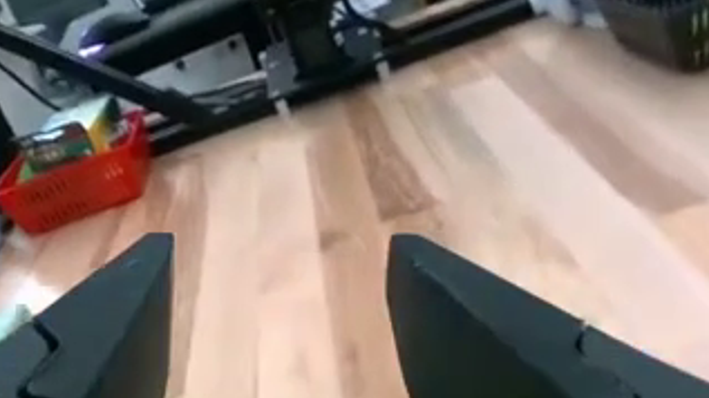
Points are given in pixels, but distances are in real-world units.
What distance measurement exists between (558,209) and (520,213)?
0.021 meters

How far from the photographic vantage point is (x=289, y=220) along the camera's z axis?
1.784 ft

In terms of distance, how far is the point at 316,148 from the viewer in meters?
0.642

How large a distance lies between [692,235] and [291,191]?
284 mm

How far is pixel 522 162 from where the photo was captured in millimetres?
512

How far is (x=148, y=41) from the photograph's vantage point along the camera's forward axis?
3.520 feet

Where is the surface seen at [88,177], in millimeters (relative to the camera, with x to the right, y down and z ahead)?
(-249, -19, 654)

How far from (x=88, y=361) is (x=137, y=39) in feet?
3.575

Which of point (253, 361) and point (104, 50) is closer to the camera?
point (253, 361)

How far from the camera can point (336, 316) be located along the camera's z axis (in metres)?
0.427

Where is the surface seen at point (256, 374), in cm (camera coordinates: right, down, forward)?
(-5.4, 9.5, 40.1)

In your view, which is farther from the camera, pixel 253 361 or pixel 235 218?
pixel 235 218

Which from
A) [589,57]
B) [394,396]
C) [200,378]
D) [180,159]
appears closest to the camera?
[394,396]

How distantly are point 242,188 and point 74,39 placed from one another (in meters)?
0.876

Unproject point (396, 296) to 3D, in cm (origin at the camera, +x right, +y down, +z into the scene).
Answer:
(0.5, 1.3, 10.5)

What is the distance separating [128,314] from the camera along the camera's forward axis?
7.6 centimetres

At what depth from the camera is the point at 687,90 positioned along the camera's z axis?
528mm

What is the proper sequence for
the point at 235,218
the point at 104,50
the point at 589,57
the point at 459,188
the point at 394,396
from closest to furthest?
the point at 394,396 → the point at 459,188 → the point at 235,218 → the point at 589,57 → the point at 104,50

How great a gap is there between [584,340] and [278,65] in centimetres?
75.4

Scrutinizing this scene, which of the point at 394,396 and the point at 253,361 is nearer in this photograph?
the point at 394,396

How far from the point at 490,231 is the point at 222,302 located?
17.2 centimetres

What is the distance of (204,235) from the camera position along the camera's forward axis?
56.5 centimetres

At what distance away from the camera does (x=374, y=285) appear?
44.2 centimetres
